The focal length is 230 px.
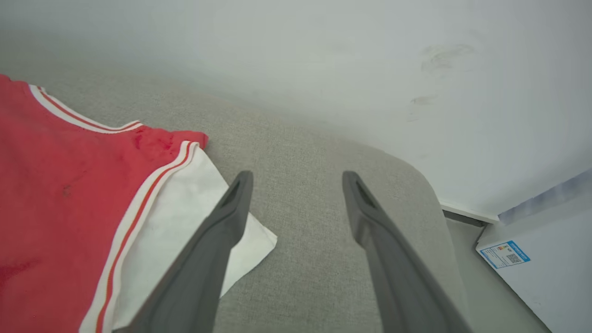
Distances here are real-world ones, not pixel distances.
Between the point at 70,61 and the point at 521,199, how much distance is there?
3.662ft

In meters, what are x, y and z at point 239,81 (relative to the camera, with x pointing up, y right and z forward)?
(0.188, -0.124, 0.512)

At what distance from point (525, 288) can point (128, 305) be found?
1013 millimetres

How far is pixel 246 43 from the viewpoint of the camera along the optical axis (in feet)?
1.46

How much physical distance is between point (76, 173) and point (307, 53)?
0.40 metres

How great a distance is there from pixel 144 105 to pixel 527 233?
952 mm

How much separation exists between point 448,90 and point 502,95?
10.9 cm

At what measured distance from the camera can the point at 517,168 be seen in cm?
57.6

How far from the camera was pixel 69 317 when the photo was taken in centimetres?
13.1

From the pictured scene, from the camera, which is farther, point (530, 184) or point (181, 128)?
point (530, 184)

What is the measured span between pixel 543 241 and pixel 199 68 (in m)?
1.00

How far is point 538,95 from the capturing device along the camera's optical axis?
16.81 inches

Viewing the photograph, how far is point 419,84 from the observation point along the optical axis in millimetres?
454

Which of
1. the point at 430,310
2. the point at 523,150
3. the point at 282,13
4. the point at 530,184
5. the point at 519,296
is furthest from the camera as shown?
the point at 519,296

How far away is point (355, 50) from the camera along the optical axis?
1.397 feet

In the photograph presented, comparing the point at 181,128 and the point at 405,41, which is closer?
the point at 181,128

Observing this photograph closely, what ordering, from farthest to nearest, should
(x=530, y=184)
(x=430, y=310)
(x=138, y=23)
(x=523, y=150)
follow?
1. (x=530, y=184)
2. (x=523, y=150)
3. (x=138, y=23)
4. (x=430, y=310)

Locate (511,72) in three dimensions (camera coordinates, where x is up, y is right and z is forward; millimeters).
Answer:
(173, 412, 406)

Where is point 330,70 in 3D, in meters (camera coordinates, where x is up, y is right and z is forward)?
(0.193, 0.075, 0.462)

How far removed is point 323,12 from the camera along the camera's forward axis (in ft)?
1.27

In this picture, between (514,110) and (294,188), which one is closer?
(294,188)

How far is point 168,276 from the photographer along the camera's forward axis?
58 millimetres

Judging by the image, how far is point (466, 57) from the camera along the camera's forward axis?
0.40 meters
